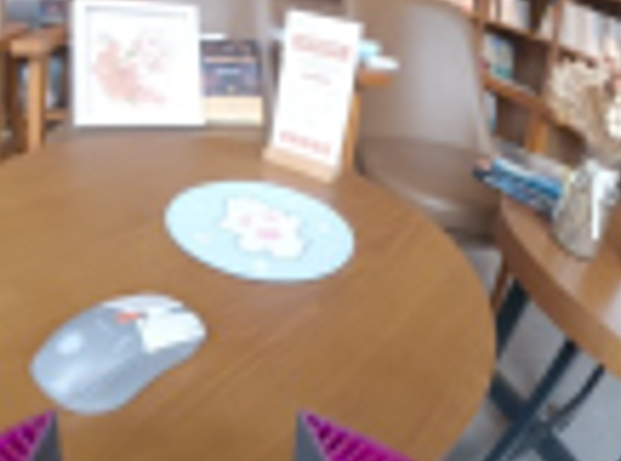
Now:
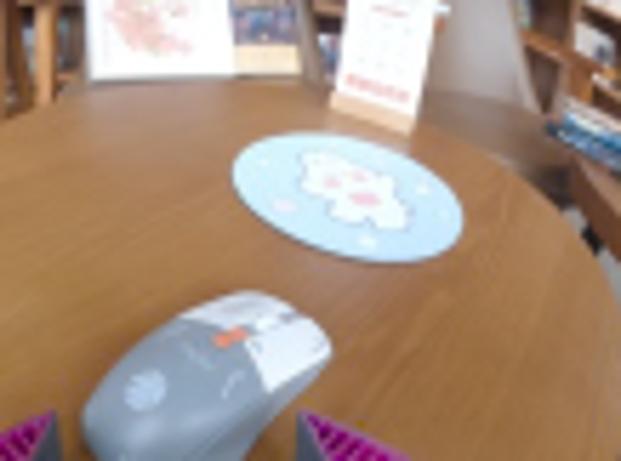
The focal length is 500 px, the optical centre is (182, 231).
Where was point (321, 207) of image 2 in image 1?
[230, 239]
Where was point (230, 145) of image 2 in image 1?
[171, 189]
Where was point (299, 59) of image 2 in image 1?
[262, 110]
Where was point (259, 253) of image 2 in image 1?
[174, 271]
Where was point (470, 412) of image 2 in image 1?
[311, 387]
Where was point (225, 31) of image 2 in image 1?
[194, 85]
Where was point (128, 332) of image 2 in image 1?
[71, 318]
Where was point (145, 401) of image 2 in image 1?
[70, 350]
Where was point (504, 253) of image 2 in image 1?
[382, 278]
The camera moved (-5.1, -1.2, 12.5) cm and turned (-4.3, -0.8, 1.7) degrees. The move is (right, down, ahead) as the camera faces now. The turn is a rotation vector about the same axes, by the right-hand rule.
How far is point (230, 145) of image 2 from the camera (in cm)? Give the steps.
Match in image 1: (171, 189)
Lens distortion: small
Corrected for the turn = (171, 189) rotated by (4.3, 0.8, -1.7) degrees = (176, 151)
Parallax in x = 176 - 230 = -54 px
Pixels from centre = 176 - 182 = -6 px
Depth = (focal length × move right - pixels from centre × move ahead) / parallax = (500 × (-5.1) - (-6) × 12.5) / (-54) = (-2550 - (-75)) / (-54) = -2475 / (-54) = 45.8 cm
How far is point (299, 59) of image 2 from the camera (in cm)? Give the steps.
Match in image 1: (262, 110)
Lens distortion: too large to triangulate
Depth ≈ 98.2 cm
